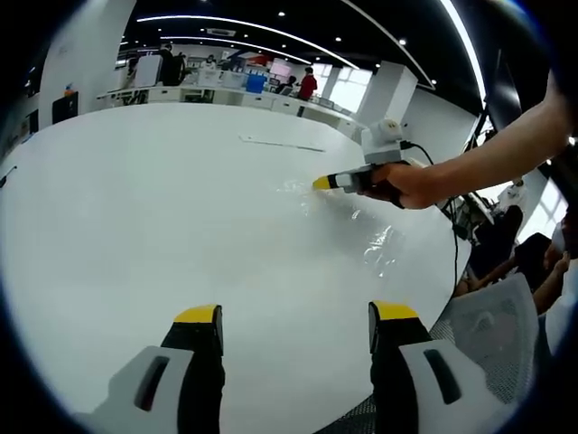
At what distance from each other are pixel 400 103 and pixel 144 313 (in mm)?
5043

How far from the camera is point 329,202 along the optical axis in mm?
379

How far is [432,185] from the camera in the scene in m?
0.23

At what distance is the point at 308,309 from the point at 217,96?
4431mm

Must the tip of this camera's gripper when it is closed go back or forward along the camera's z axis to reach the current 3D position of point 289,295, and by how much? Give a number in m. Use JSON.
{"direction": "forward", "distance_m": 0.071}

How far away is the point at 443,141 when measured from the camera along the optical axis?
3.31 m

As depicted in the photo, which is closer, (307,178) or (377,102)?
(307,178)

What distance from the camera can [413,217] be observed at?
481 mm

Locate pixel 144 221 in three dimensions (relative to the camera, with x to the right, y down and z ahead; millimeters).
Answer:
(-198, 2, 198)

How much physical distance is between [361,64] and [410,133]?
2.62 meters

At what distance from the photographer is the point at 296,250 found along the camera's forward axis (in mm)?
251

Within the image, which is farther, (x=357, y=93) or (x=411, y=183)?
(x=357, y=93)

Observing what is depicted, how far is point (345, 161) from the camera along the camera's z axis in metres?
0.64

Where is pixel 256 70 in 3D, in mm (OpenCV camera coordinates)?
(-1306, -5089, 5021)

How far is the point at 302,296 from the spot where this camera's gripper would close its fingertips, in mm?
83

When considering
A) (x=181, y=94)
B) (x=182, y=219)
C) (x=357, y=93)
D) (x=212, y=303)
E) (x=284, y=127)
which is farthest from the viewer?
(x=357, y=93)

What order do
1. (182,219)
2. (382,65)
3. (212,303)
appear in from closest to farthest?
(212,303) → (182,219) → (382,65)

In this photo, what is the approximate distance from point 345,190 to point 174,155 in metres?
0.37

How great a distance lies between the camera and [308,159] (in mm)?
530

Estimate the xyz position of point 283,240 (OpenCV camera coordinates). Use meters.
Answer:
(-0.015, 0.028, 0.257)

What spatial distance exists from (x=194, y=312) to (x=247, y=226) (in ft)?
0.57

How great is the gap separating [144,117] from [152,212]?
598 mm

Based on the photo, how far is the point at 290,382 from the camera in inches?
4.81

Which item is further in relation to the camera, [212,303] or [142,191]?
[142,191]

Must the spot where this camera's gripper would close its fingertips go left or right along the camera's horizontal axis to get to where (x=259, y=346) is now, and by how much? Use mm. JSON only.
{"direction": "left", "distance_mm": 28}

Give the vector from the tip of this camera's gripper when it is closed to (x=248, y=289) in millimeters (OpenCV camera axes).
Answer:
(-44, 22, 61)

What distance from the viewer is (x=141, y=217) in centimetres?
19.8
